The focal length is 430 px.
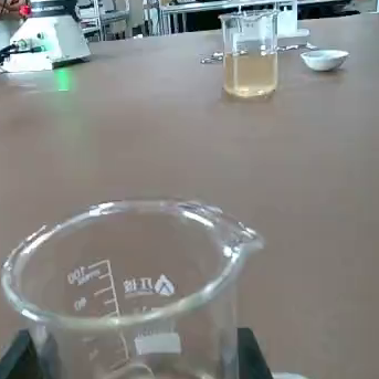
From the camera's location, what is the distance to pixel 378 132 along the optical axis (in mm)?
390

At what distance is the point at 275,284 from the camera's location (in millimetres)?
204

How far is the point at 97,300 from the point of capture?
0.461 ft

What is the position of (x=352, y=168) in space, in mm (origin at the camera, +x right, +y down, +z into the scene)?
(119, -15, 322)

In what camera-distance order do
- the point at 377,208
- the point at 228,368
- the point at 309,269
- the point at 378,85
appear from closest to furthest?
the point at 228,368 → the point at 309,269 → the point at 377,208 → the point at 378,85

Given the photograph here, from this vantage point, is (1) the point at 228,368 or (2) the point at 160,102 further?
(2) the point at 160,102

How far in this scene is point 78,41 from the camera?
1057mm

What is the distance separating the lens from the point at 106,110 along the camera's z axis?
55.9 centimetres

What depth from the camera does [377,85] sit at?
56.1cm

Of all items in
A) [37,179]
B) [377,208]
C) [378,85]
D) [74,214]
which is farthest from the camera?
[378,85]

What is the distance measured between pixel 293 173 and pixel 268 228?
85mm

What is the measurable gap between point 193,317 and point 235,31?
0.49m

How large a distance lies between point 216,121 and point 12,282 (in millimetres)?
375

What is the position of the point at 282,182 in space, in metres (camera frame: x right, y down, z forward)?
(0.065, -0.005, 0.309)

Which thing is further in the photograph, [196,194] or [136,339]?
[196,194]

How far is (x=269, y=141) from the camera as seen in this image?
39.2 centimetres

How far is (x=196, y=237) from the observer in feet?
0.44

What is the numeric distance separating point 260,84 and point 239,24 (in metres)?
0.08

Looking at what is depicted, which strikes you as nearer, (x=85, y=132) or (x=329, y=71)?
(x=85, y=132)

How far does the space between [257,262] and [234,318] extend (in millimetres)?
51

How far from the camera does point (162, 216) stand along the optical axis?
0.450 feet

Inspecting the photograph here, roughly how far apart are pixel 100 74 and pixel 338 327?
2.571ft

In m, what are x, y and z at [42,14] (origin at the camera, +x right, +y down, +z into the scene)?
(-0.350, -0.415, 0.991)
